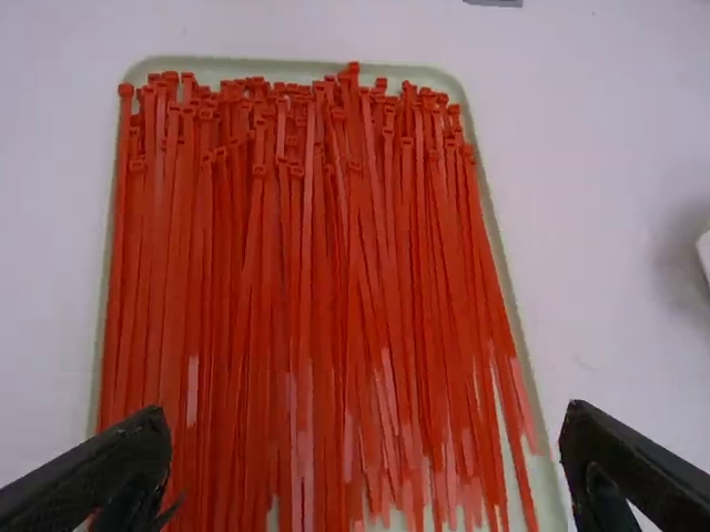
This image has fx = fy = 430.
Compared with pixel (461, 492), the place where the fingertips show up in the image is higher.
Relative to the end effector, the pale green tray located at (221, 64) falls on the left.
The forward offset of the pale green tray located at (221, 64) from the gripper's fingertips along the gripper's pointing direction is 29.7 centimetres.
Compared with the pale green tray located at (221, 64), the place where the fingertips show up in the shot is lower.
